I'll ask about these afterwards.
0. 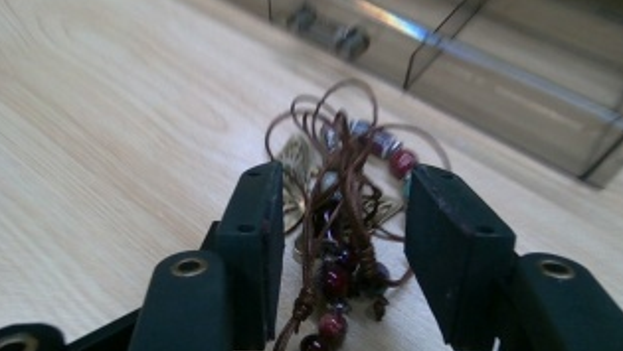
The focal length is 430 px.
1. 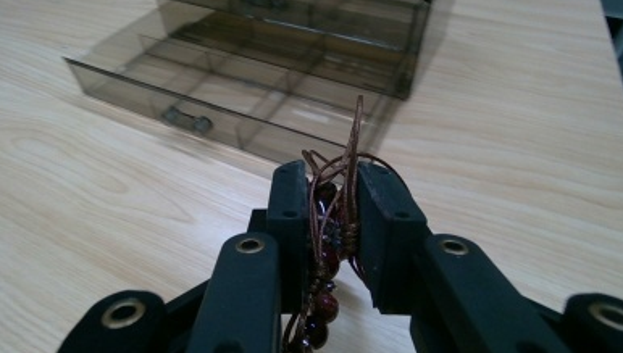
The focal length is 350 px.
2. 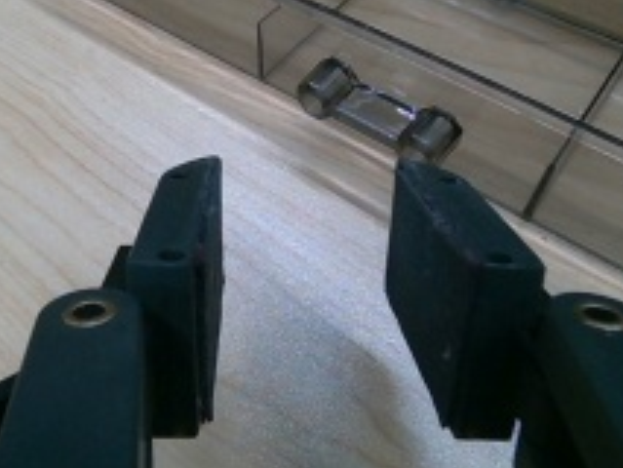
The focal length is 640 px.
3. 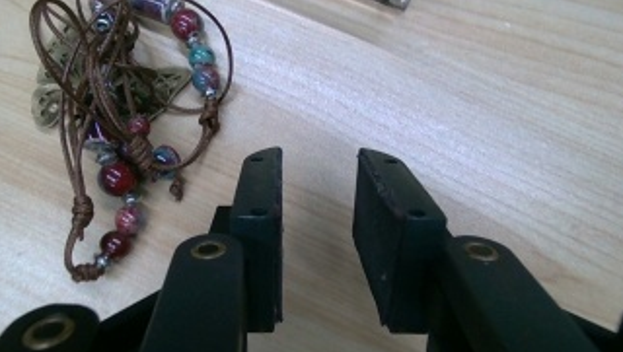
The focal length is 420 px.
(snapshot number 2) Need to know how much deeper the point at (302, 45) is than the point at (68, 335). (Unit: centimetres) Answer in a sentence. The distance from the camera to the point at (302, 45) exceeds that to the point at (68, 335) by 7.9 centimetres.
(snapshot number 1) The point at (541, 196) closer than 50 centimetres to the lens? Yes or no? yes
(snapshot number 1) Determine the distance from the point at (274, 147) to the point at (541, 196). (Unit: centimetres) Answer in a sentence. As the crow flies, the point at (274, 147) to the point at (541, 196) is 15.6 centimetres.
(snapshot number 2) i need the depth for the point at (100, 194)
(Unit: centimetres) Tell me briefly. The point at (100, 194) is at a depth of 14.0 centimetres.
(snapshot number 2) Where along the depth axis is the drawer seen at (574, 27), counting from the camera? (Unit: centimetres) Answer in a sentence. The range from the camera to the drawer seen at (574, 27) is 17.6 centimetres.
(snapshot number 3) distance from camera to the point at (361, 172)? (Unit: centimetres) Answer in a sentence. The point at (361, 172) lies at roughly 9.5 centimetres from the camera.
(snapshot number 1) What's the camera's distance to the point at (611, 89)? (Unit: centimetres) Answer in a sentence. From the look of it, the point at (611, 89) is 27.2 centimetres from the camera.
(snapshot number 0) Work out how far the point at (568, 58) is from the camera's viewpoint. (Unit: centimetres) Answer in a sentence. In camera coordinates, the point at (568, 58) has a depth of 18.7 centimetres.
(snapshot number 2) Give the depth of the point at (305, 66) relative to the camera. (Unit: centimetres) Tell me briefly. The point at (305, 66) sits 14.6 centimetres from the camera.
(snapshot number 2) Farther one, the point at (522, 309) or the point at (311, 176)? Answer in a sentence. Comparing how far the point at (522, 309) and the point at (311, 176) are from the camera, the farther is the point at (311, 176).
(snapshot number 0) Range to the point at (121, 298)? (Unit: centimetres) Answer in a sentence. Measured from the camera, the point at (121, 298) is 12.3 centimetres away.
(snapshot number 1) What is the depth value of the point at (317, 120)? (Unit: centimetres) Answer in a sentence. The image puts the point at (317, 120) at a depth of 24.5 centimetres.
